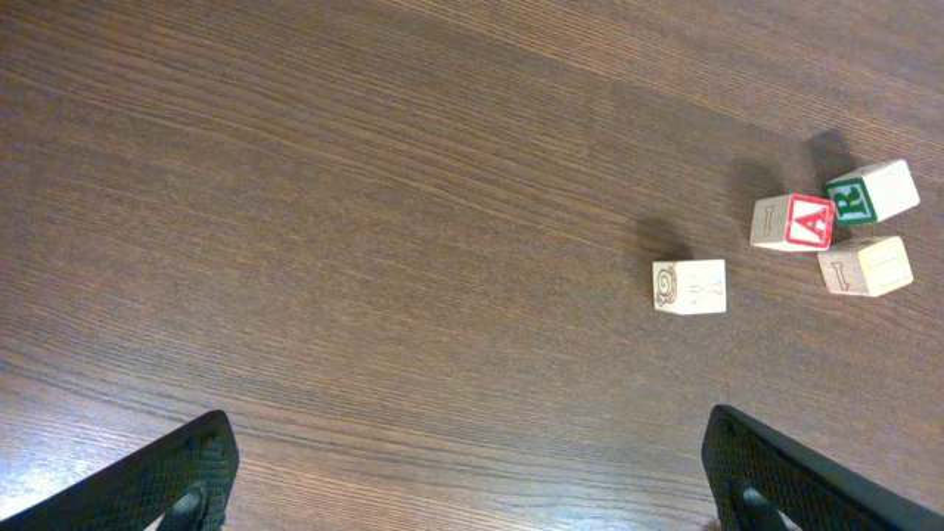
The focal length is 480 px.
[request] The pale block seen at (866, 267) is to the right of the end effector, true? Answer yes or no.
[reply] Yes.
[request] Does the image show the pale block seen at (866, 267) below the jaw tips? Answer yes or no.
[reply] No.
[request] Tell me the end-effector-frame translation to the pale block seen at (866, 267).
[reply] Right 238 mm, down 55 mm, forward 187 mm.
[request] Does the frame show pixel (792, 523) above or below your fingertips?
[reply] Below.
